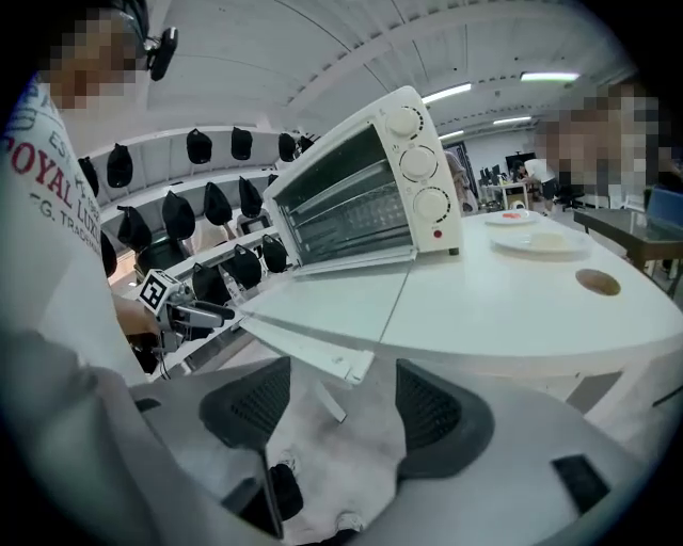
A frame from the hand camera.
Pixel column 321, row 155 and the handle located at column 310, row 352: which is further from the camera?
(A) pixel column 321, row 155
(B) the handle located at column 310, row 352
A

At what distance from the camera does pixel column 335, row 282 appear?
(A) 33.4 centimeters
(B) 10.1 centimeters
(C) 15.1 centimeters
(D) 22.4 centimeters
A

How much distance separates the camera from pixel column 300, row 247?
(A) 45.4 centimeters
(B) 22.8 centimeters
A

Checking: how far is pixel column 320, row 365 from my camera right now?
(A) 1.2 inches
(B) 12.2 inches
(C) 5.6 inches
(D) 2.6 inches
C

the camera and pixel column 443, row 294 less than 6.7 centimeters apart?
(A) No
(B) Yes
A

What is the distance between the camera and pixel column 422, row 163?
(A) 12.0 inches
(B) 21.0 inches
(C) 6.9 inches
C

